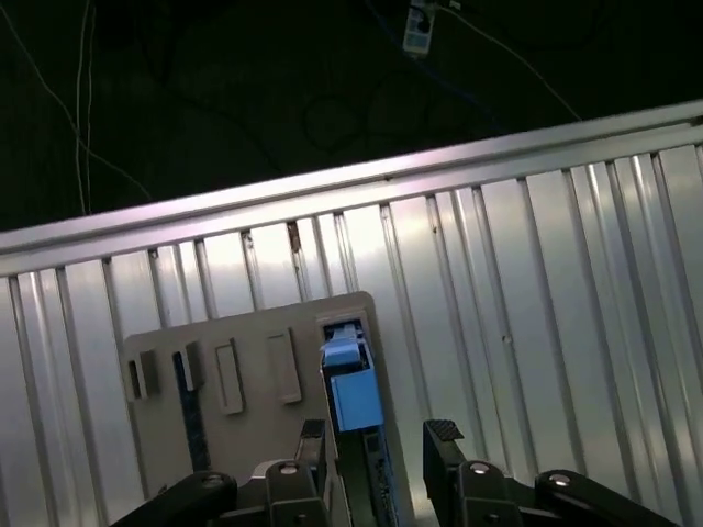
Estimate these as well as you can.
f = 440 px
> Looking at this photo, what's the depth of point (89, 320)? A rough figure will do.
Around 36 cm
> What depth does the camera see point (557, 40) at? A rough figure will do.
Around 123 cm
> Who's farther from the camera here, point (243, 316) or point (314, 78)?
Point (314, 78)
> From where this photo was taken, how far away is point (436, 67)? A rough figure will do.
Around 121 cm
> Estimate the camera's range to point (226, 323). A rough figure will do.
Around 35 cm
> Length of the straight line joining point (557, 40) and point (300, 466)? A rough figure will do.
Around 145 cm
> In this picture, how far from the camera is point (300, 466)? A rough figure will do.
Around 11 cm
